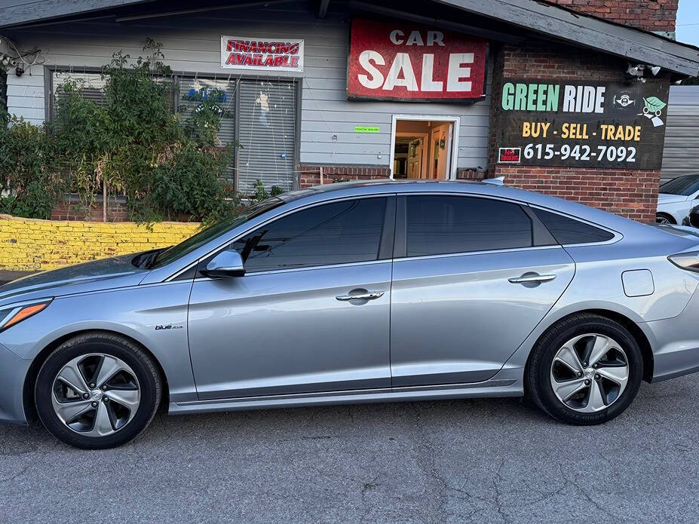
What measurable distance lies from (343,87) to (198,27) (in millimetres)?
2151

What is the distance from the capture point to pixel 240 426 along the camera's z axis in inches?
183

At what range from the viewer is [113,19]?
9.29 m

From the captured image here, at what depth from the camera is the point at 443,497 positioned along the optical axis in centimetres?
373

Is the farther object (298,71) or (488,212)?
(298,71)

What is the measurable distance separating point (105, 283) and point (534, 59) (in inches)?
293

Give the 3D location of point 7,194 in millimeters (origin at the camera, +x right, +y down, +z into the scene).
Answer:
(-4574, -910, 9208)

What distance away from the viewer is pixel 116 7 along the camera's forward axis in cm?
856

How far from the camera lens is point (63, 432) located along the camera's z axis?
13.6 feet

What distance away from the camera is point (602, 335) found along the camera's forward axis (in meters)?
4.64

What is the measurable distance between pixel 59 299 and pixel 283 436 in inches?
64.5

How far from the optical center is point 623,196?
1014 centimetres

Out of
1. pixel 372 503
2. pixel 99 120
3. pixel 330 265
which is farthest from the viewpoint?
pixel 99 120

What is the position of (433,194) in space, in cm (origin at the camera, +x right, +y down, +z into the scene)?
(56, -45, 476)

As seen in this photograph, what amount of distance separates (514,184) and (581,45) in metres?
1.95

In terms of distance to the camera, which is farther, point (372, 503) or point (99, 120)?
point (99, 120)

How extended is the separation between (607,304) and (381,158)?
5.94 metres

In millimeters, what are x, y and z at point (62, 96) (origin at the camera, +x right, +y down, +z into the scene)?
(-3894, -2238, 9385)

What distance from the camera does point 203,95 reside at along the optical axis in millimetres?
9749

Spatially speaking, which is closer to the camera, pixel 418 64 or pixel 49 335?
pixel 49 335

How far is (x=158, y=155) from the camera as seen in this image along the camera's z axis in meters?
9.39

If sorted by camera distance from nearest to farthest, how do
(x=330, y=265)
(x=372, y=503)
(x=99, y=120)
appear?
(x=372, y=503)
(x=330, y=265)
(x=99, y=120)

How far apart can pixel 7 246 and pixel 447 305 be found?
679cm
